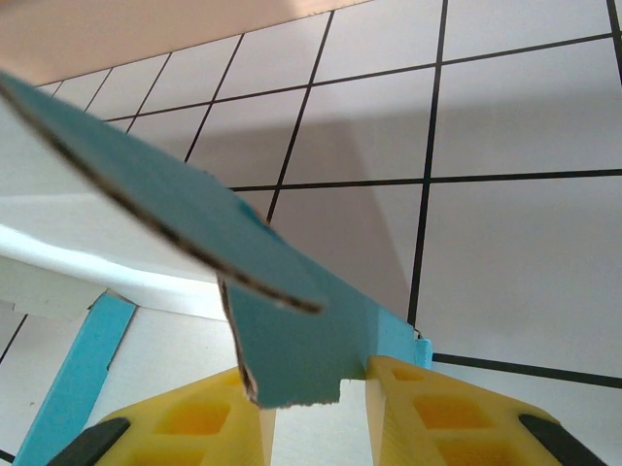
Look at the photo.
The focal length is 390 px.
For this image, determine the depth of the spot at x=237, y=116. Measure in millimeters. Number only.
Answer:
326
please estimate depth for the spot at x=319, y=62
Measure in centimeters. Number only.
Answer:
32.0
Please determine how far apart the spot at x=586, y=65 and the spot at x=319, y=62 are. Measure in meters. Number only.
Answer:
0.188
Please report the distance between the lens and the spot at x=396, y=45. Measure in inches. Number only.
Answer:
11.6
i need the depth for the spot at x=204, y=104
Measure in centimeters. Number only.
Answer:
35.6
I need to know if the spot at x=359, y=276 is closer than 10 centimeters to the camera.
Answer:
no
